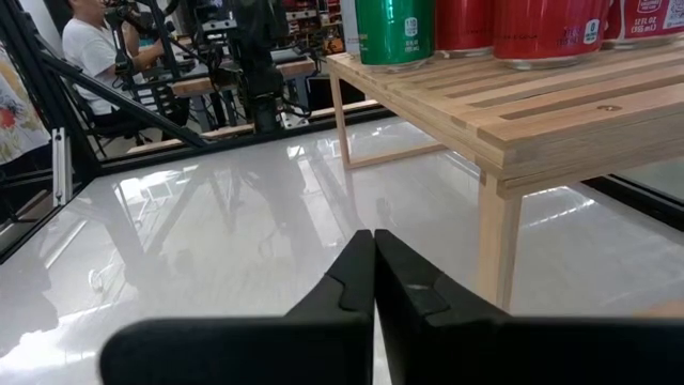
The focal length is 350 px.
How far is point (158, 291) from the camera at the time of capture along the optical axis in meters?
0.355

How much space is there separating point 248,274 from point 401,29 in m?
0.273

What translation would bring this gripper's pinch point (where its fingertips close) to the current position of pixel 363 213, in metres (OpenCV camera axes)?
(0.017, 0.008, 0.321)

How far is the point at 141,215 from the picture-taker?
1.711 ft

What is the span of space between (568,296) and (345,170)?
1.144 feet

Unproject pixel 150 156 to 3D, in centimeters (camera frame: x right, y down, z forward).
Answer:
(-40.1, -7.4, 72.0)

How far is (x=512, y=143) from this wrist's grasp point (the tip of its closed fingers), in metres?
0.073

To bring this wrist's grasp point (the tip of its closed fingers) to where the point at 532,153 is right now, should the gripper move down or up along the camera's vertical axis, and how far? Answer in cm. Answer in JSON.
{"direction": "up", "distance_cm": 3.4}

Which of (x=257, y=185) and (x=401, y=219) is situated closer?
(x=401, y=219)

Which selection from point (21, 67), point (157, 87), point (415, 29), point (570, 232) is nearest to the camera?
point (415, 29)

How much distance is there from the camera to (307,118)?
79.5cm

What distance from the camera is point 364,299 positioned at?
0.064 m

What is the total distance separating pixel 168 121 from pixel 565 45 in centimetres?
68.7

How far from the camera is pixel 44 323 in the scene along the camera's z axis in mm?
338

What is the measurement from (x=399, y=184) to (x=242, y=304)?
0.265 metres

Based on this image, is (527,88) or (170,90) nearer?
(527,88)

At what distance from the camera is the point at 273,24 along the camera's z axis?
0.485 metres

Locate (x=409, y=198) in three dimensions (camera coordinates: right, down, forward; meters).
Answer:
(0.088, 0.008, 0.448)

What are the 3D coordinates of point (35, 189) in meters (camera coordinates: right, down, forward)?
(-0.607, -0.005, 0.680)

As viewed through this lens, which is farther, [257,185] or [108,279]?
[257,185]

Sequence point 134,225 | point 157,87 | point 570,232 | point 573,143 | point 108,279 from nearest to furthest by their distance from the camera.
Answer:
1. point 573,143
2. point 570,232
3. point 108,279
4. point 134,225
5. point 157,87

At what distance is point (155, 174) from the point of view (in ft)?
2.193

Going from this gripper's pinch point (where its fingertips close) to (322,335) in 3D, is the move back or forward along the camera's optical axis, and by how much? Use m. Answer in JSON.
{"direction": "back", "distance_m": 0.074}

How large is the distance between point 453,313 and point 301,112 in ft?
2.590

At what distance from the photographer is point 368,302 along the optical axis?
2.49 inches

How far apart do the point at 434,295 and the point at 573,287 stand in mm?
287

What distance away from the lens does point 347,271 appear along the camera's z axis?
0.077m
